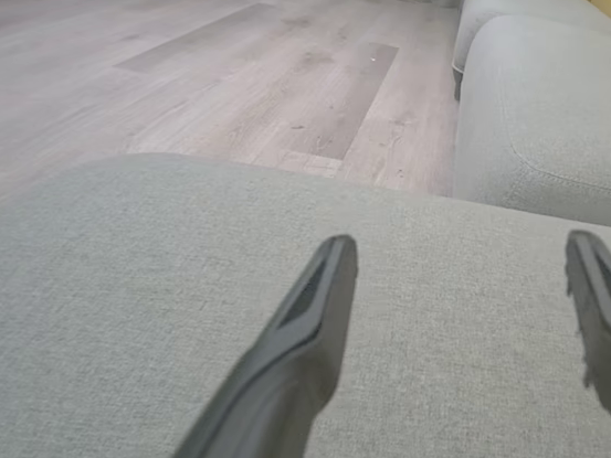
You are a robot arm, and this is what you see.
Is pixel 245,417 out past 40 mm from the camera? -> Yes.
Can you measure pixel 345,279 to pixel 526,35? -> 127.4 cm.
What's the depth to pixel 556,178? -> 60.8 cm.
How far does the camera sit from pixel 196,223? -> 39.5 cm.
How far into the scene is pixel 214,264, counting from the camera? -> 35.2 cm.
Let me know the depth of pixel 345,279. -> 9.9 cm.
